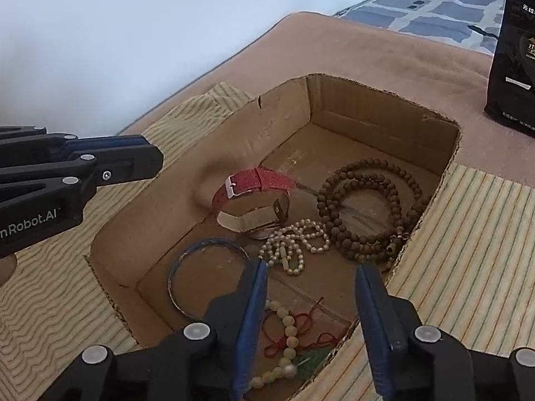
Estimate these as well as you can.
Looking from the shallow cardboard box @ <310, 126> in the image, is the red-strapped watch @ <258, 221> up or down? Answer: down
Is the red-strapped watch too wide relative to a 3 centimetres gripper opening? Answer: yes
